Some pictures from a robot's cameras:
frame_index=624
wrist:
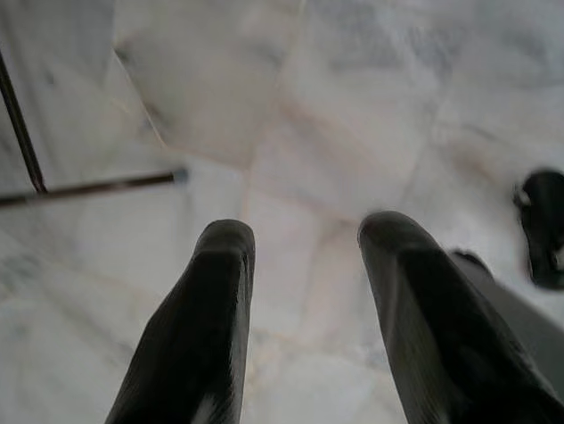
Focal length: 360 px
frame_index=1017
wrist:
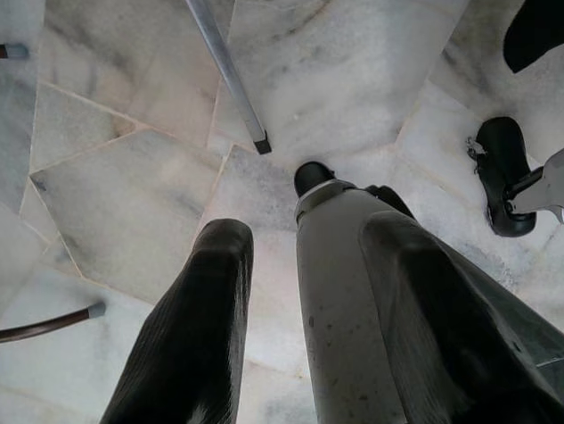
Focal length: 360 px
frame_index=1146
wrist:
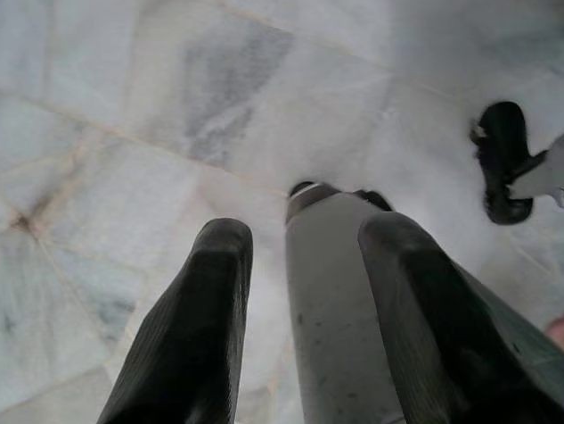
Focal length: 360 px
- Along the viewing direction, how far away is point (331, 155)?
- approximately 61.5 centimeters
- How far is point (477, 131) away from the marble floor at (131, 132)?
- approximately 58.4 centimeters
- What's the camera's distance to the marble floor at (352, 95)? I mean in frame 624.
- approximately 61.9 centimeters
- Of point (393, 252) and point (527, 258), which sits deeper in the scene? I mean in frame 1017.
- point (527, 258)
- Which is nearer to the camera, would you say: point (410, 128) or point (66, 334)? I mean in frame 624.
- point (410, 128)
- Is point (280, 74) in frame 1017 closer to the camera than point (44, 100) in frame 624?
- yes
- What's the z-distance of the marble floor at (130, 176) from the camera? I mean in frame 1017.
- approximately 64.2 centimeters
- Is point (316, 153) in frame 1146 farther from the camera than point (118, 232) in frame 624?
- no
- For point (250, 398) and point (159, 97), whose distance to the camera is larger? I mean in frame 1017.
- point (250, 398)
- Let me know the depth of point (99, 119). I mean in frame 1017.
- approximately 62.7 centimeters
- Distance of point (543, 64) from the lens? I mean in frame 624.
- approximately 56.6 centimeters
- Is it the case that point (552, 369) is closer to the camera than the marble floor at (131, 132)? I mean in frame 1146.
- yes
